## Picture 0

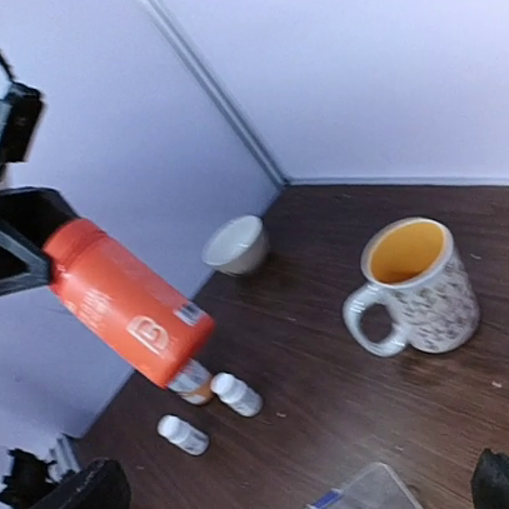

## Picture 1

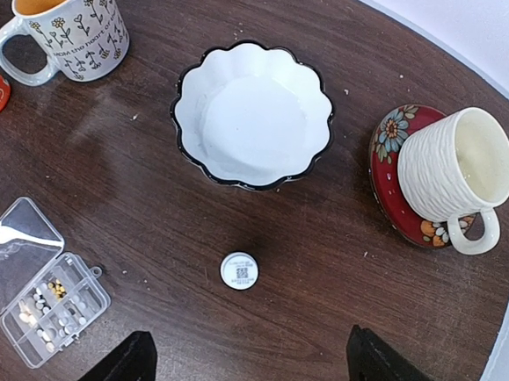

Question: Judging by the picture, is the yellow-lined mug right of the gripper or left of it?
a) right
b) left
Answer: b

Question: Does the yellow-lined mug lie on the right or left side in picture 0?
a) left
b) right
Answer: b

